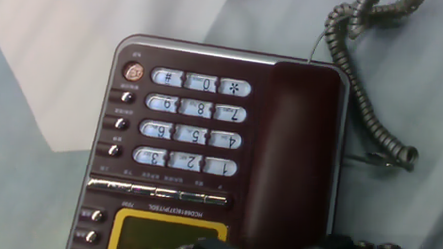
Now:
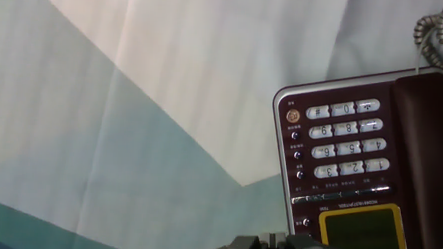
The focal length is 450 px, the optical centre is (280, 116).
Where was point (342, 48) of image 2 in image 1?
[233, 14]
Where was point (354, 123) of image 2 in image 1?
[209, 105]
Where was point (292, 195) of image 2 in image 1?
[92, 174]
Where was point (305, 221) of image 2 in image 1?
[96, 214]
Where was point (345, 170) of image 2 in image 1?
[176, 162]
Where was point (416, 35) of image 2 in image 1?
[327, 23]
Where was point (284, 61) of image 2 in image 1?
[156, 9]
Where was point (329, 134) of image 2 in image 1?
[172, 109]
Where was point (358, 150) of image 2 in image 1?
[202, 141]
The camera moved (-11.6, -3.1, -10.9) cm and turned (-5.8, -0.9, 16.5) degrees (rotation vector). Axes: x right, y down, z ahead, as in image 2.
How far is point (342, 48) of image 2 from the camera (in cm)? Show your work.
Match in image 1: (233, 14)
Lens distortion: small
Without the rotation = (233, 14) rotated by (5.8, 0.9, -16.5) degrees = (205, -17)
Disparity in x = 205 − 342 = -137 px
Pixels from centre = 205 − 280 = -75 px
Depth = (focal length × move right − pixels from centre × move ahead) ÷ disparity = (450 × (-11.6) − (-75) × (-10.9)) ÷ (-137) = (-5220 − 817.5) ÷ (-137) = -6037.5 ÷ (-137) = 44.1 cm
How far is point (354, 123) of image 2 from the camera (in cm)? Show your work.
Match in image 1: (209, 105)
Lens distortion: small
Without the rotation = (209, 105) rotated by (5.8, 0.9, -16.5) degrees = (209, 80)
Disparity in x = 209 − 354 = -145 px
Pixels from centre = 209 − 280 = -71 px
Depth = (focal length × move right − pixels from centre × move ahead) ÷ disparity = (450 × (-11.6) − (-71) × (-10.9)) ÷ (-145) = (-5220 − 773.9) ÷ (-145) = -5993.9 ÷ (-145) = 41.3 cm
